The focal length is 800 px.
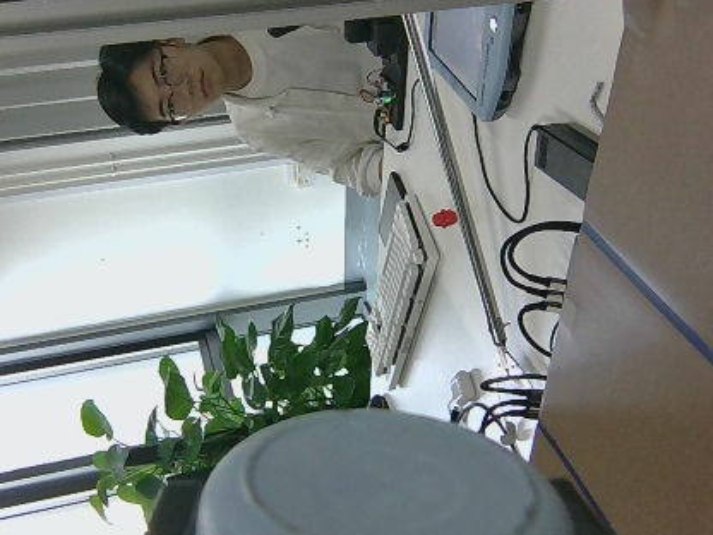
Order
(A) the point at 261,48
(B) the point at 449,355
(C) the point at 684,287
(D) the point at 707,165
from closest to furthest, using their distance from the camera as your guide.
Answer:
(D) the point at 707,165 → (C) the point at 684,287 → (B) the point at 449,355 → (A) the point at 261,48

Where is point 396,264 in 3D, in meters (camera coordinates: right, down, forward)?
(0.066, -0.005, 1.325)

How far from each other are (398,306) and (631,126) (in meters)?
0.78

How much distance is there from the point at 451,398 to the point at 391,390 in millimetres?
312

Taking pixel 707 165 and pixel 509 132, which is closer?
pixel 707 165

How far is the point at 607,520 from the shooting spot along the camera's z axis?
733 millimetres

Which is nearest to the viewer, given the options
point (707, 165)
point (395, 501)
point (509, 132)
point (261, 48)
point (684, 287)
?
point (395, 501)

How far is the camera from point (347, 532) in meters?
0.11

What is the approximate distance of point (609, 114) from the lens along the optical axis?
61.5 centimetres

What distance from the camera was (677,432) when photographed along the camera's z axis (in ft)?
2.00

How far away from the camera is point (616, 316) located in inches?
25.87

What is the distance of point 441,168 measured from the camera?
115.1 centimetres

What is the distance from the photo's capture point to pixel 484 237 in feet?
3.43

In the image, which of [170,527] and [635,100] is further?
[635,100]

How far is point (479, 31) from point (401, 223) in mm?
435

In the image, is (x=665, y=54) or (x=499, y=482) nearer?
(x=499, y=482)

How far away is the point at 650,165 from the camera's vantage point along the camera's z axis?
0.58 meters

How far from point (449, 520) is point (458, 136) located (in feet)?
3.23

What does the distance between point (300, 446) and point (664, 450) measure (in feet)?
1.86

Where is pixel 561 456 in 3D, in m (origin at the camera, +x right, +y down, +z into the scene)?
(0.197, 0.183, 0.795)

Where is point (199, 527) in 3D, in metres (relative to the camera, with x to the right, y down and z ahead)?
(-0.023, 0.039, 0.120)

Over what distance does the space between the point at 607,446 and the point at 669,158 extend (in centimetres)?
27.3

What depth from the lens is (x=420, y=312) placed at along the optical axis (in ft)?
4.39
